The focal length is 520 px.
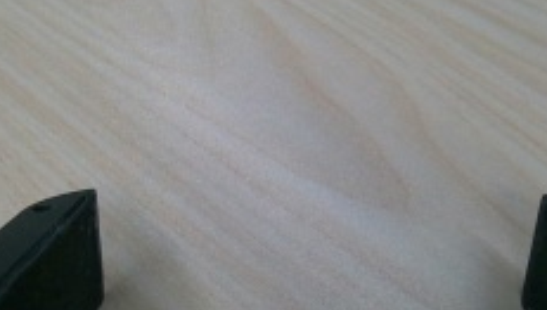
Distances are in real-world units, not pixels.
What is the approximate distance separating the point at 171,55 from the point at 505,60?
0.280ft

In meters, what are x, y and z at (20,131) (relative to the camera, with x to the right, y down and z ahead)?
(-0.059, -0.006, 0.119)

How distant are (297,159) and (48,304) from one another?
6.4 cm

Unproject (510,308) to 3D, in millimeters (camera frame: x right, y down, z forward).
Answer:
(47, 30, 101)

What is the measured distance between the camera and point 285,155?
11.8cm

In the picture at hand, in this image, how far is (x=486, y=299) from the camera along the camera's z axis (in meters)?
0.102

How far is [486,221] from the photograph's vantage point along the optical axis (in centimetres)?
11.0

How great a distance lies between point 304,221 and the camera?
109 millimetres

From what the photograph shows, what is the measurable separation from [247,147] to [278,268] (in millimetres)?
30

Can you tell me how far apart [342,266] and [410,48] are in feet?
0.205

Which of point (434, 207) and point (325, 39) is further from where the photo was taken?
point (325, 39)

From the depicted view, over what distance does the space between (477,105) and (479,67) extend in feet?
0.040

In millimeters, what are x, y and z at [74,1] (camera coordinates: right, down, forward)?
(-55, -42, 142)

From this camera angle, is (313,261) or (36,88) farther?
(36,88)

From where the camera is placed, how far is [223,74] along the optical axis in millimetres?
129

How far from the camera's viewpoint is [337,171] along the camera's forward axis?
4.56 inches

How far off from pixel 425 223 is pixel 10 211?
8.9 cm

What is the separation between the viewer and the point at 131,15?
0.139 metres

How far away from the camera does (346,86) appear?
5.05 inches

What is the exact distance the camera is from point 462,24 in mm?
140

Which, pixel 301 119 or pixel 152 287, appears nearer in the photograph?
pixel 152 287
